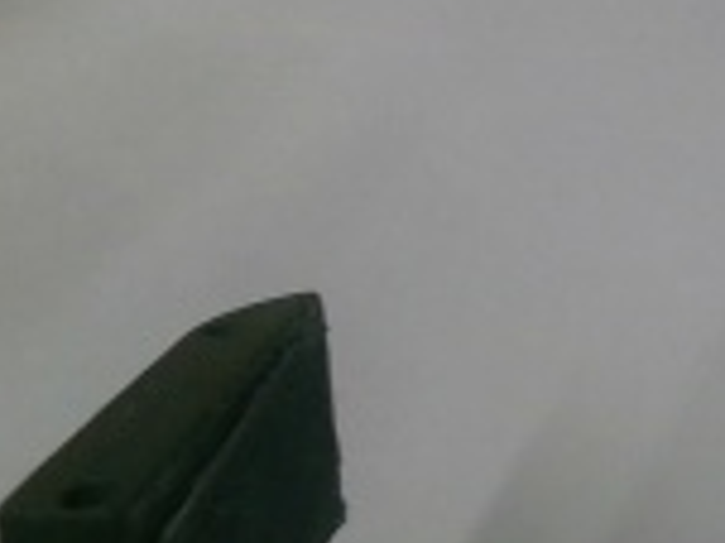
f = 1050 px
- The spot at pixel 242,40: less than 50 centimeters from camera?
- yes
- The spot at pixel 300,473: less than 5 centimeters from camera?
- no
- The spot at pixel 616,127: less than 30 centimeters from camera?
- yes
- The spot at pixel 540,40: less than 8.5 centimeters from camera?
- no
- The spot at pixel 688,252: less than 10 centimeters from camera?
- no
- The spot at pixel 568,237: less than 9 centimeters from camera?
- no
